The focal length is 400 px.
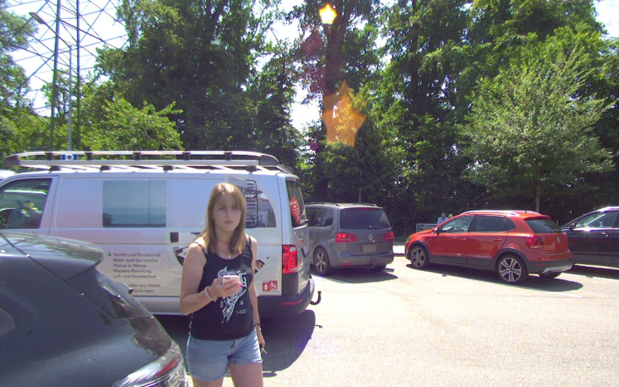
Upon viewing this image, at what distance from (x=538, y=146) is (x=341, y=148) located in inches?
325

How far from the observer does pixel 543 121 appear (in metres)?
18.6

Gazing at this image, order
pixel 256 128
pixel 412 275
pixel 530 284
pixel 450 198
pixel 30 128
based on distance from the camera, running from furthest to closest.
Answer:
pixel 30 128
pixel 256 128
pixel 450 198
pixel 412 275
pixel 530 284

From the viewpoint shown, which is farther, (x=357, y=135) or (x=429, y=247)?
(x=357, y=135)

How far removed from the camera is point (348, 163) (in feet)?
60.7

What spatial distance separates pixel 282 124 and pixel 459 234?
793 inches

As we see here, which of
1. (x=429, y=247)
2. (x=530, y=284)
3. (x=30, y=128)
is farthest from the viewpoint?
(x=30, y=128)

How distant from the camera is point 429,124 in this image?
25.3m

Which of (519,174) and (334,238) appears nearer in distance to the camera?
(334,238)

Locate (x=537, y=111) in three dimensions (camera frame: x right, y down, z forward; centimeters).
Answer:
(968, -334, 1710)

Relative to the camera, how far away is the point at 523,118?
16.8 metres

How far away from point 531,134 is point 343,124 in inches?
307

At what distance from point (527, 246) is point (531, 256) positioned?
19cm

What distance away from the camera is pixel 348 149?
59.2 ft

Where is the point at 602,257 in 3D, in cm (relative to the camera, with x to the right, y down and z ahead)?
(684, 144, 931)

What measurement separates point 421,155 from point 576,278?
56.0 ft

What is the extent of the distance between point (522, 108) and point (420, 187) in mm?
9861

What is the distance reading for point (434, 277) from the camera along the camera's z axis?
8.85 metres

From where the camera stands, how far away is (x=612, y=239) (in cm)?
908

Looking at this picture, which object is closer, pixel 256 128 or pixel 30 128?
pixel 256 128

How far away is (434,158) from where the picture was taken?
25277 millimetres

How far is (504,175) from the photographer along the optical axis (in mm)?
17670

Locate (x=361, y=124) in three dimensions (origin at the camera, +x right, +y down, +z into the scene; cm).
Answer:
(237, -298, 1840)
